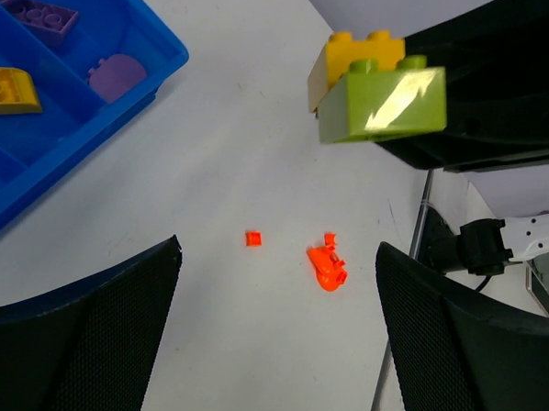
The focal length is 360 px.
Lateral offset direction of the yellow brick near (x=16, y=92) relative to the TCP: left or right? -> Left
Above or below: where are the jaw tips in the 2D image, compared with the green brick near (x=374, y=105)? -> Below
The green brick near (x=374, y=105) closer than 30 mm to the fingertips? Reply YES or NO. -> NO
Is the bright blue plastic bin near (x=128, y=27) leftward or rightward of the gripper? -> Left
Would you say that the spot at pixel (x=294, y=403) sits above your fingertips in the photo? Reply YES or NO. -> NO
